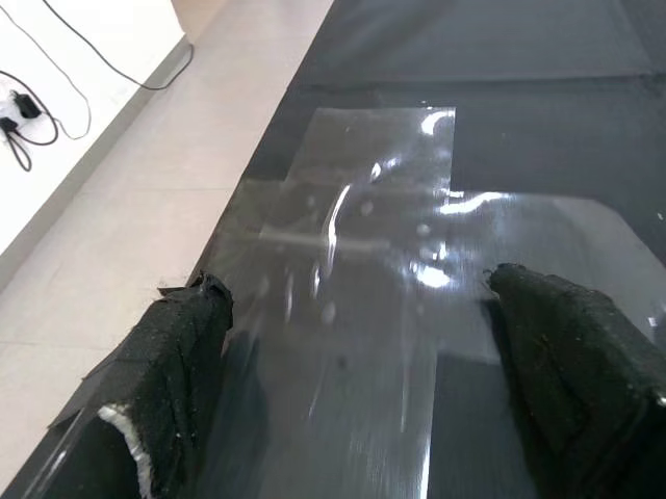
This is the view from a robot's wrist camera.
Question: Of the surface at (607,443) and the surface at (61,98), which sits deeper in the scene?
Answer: The surface at (61,98) is further away.

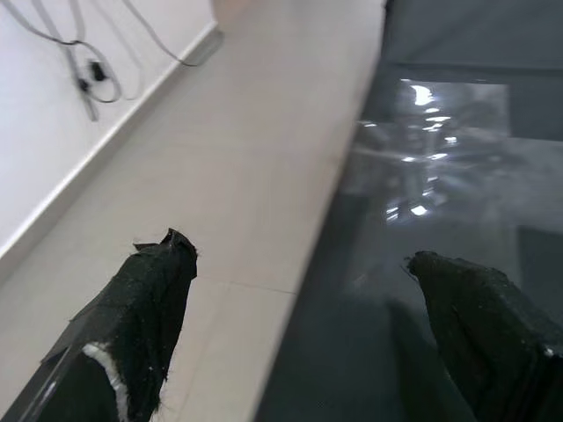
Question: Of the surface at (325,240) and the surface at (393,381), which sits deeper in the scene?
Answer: The surface at (325,240) is further away.

